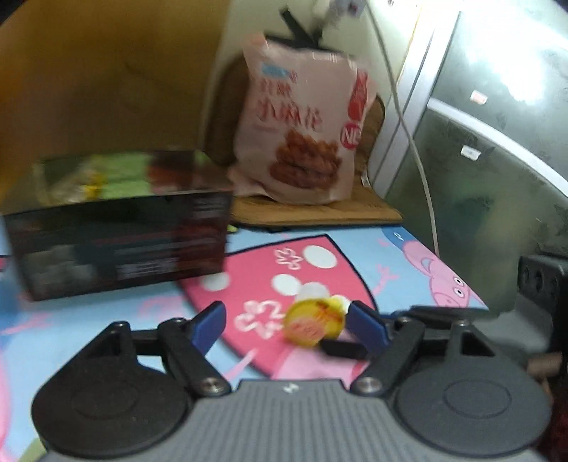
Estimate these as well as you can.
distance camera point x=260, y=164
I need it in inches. 13.6 inches
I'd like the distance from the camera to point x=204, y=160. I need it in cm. 24.7 centimetres
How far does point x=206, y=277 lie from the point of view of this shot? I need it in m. 0.228 metres
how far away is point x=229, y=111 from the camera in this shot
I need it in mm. 343 millimetres
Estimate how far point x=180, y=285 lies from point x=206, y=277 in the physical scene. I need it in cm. 2.7 centimetres
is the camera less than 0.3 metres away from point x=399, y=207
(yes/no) no
